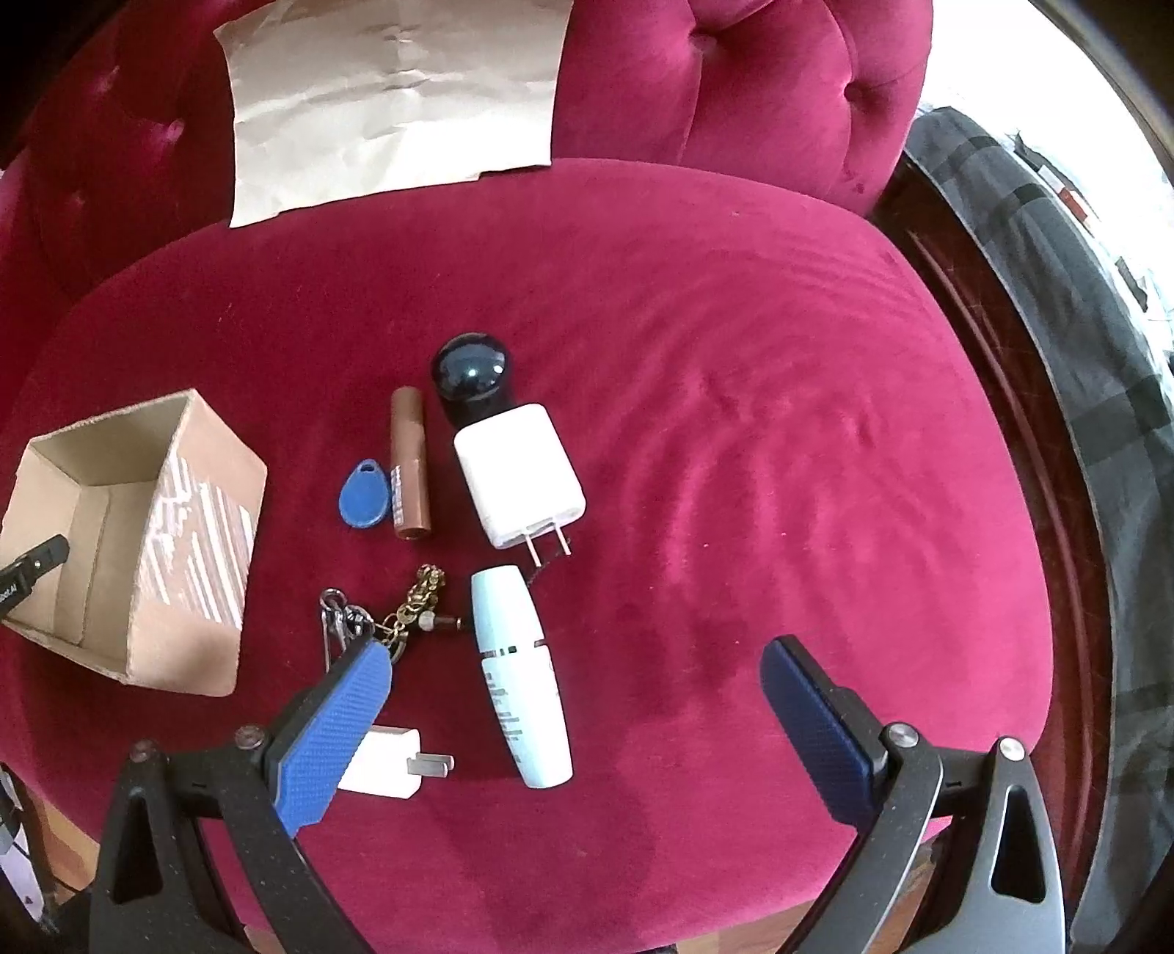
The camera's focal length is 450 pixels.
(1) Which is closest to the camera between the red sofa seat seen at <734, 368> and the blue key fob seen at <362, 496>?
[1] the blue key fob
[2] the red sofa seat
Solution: [1] the blue key fob
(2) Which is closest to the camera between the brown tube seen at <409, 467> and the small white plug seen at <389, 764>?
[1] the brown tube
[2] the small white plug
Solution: [2] the small white plug
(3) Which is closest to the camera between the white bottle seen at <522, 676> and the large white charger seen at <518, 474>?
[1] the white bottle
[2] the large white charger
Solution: [1] the white bottle
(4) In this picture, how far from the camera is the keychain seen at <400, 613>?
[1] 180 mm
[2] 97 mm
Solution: [1] 180 mm
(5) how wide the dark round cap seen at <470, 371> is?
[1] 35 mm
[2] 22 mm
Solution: [1] 35 mm
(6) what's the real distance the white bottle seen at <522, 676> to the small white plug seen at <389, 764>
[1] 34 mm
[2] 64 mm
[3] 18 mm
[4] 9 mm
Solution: [2] 64 mm
